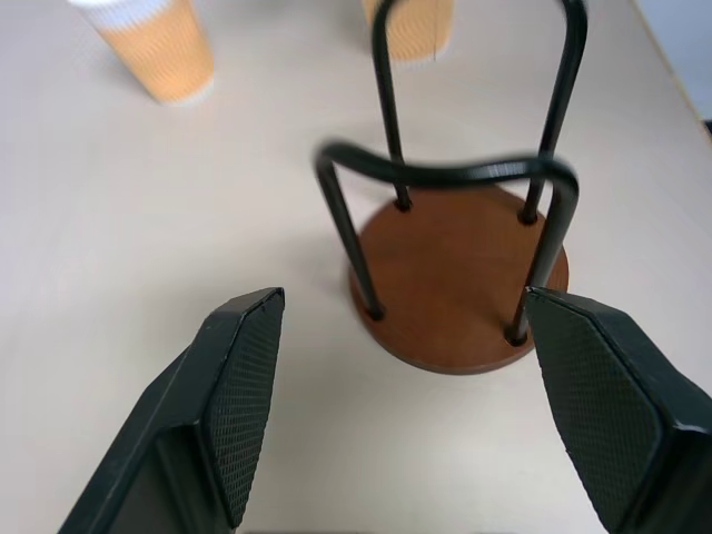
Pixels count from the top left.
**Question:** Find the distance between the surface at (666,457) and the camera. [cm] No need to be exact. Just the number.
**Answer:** 6

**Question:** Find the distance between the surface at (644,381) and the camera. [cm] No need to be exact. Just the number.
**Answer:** 6

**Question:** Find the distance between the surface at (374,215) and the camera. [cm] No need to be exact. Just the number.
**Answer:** 24

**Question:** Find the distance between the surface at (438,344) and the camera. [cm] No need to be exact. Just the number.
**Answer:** 20

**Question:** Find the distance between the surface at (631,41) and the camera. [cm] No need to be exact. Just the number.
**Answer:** 28

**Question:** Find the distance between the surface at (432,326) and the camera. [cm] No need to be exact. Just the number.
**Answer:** 20

